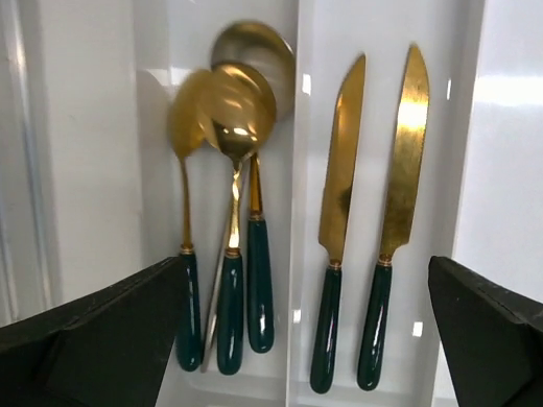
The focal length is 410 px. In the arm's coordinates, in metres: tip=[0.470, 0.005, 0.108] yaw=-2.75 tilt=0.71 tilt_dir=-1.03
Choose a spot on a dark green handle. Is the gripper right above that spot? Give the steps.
Dark green handle: at (370, 368)
Going straight down, the gripper lands at: (329, 220)
Offset right in the picture ~ 0.025 m
Offset up in the picture ~ -0.089 m
Picture right, in the arm's axes = (cos(yaw), sin(yaw)) = (cos(-2.75), sin(-2.75)) = (-0.924, -0.382)
Picture up, in the arm's axes = (-sin(yaw), cos(yaw)) = (0.382, -0.924)
Move = offset right * picture right + offset up * picture up = 0.025 * (-0.924, -0.382) + (-0.089) * (0.382, -0.924) = (-0.057, 0.073) m
Goal = tip + move = (0.470, 0.005) + (-0.057, 0.073) = (0.413, 0.078) m
Distance to move = sqrt((-0.057)**2 + 0.073**2) = 0.093 m
Lined up (within 0.02 m)? 0.093 >= 0.02, so no
